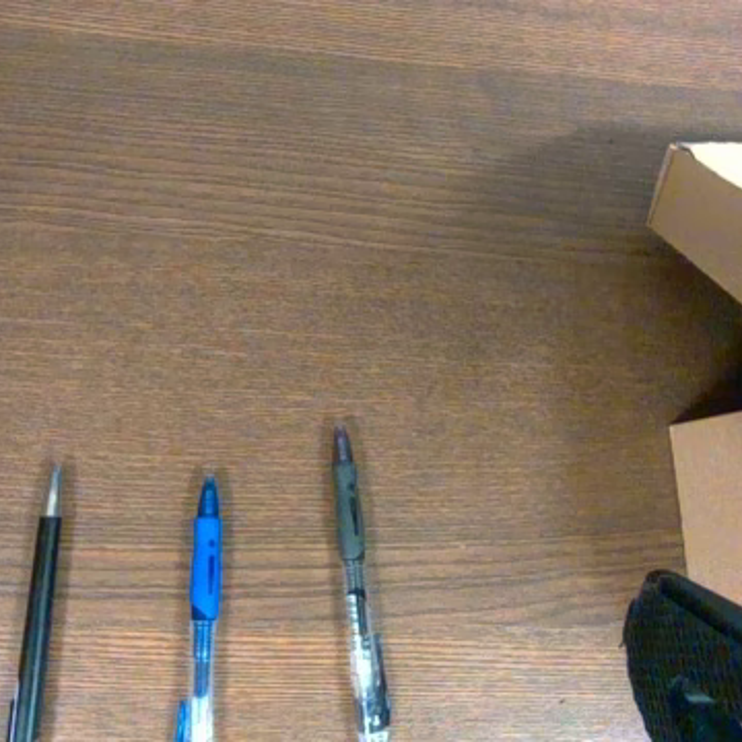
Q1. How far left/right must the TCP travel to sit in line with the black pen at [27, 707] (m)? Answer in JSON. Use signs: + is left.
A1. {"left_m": 0.113}

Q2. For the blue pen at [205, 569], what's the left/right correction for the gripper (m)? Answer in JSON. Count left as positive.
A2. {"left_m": 0.045}

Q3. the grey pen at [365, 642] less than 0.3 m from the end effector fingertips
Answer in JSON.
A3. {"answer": true}

